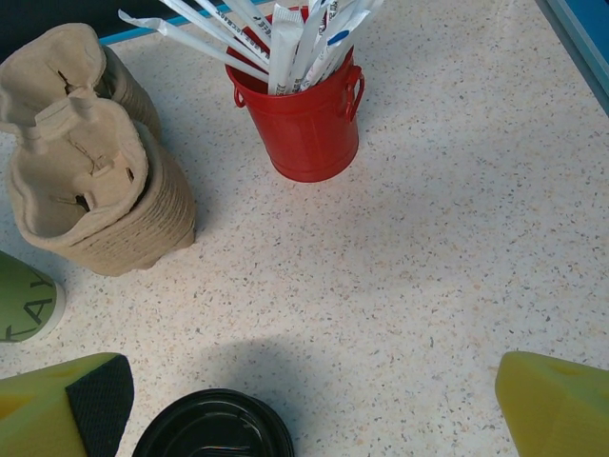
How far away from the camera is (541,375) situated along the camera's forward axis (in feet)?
0.25

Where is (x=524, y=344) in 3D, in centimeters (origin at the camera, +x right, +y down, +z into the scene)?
(16.0, 8.2, 27.1)

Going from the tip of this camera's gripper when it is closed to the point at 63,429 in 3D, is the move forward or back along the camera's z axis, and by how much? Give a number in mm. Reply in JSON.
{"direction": "back", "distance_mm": 23}

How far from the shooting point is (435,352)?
279 mm

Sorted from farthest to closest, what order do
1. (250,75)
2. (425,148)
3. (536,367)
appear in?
(425,148) → (250,75) → (536,367)

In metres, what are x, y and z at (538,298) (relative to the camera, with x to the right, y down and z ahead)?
(0.177, 0.050, 0.282)

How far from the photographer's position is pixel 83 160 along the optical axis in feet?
0.99

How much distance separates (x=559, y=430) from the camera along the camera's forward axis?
2.81 inches

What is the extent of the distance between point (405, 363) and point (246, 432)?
0.408 ft

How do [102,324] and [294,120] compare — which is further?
[102,324]

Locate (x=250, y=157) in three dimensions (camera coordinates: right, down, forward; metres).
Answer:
(-0.057, -0.077, 0.385)

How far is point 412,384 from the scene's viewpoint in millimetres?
273

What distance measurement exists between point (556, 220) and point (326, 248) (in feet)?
0.62

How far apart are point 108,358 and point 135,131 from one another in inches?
8.57

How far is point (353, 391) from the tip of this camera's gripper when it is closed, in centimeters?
20.6

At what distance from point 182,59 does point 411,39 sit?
28.1cm

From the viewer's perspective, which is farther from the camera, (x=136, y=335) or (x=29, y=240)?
(x=136, y=335)

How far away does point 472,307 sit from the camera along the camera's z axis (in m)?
0.29

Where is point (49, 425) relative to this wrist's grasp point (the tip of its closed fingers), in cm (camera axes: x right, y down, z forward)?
(-4.8, 0.0, -2.6)

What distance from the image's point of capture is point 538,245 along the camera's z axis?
0.30 meters

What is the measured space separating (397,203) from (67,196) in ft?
0.90

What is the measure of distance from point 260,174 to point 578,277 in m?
0.29

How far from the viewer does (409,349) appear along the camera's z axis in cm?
28.3

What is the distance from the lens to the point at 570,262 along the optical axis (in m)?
0.29

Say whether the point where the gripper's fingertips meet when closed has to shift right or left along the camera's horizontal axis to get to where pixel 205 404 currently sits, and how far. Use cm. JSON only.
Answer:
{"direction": "left", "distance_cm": 6.6}

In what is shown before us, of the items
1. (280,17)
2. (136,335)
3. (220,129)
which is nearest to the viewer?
(280,17)

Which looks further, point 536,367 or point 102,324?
point 102,324
